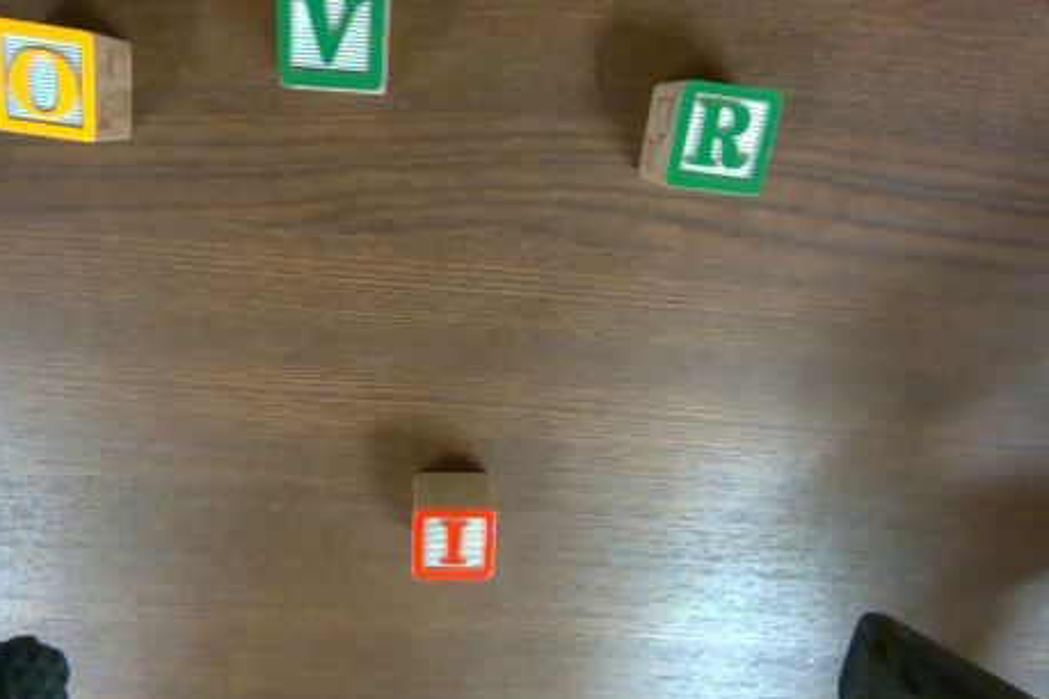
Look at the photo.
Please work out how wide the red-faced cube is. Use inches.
About 1.1 inches, judging by the image.

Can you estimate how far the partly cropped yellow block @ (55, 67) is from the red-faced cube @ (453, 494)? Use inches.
Estimated: 7.3 inches.

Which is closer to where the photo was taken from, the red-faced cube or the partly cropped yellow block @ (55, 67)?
I'd say the partly cropped yellow block.

